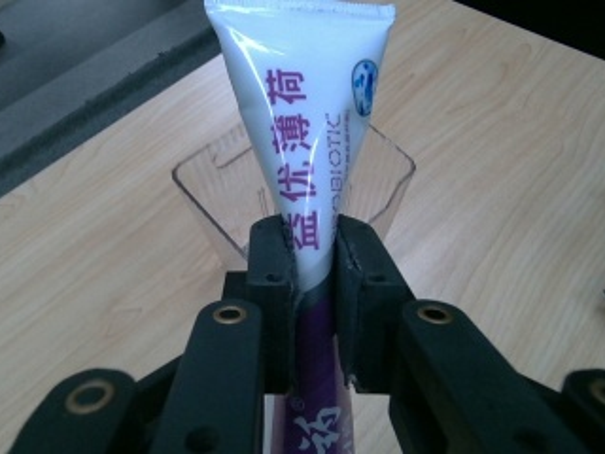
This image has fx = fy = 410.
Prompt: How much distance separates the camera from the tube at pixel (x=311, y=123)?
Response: 9.0 centimetres

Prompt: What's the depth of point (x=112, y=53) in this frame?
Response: 142.2 centimetres

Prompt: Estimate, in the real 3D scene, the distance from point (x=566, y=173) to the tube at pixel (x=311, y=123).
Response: 34.9 centimetres

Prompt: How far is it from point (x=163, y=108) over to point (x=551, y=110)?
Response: 37.2 centimetres

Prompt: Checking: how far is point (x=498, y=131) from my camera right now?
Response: 38.7 centimetres

